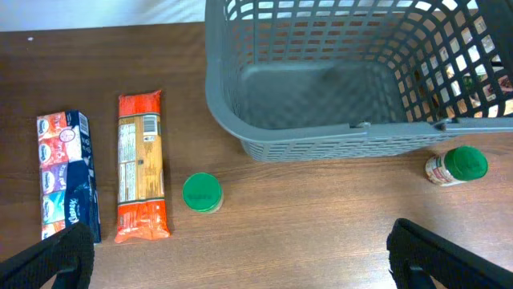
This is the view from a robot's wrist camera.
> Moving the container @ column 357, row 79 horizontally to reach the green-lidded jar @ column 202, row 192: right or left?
Left.
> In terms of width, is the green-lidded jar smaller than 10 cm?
Yes.
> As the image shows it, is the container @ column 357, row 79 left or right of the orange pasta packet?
Right.
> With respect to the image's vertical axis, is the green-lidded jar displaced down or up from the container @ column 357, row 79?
Down.
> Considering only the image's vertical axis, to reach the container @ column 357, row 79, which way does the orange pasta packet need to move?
Up.
